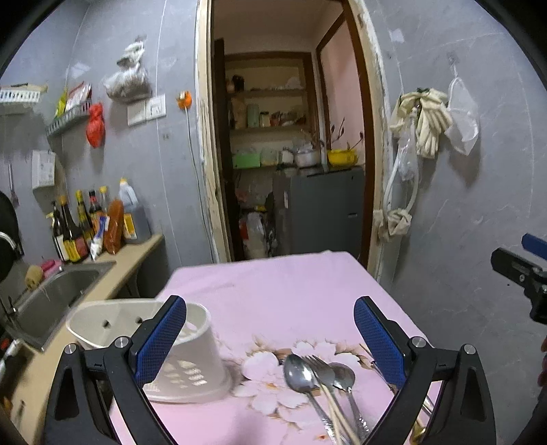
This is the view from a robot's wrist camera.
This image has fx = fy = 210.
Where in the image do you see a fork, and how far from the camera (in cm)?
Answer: x=319, y=370, 23 cm
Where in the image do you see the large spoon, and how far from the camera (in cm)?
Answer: x=299, y=373, 22 cm
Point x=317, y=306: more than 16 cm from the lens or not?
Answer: yes
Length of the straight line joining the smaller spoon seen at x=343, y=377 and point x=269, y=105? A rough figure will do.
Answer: About 218 cm, straight-line.
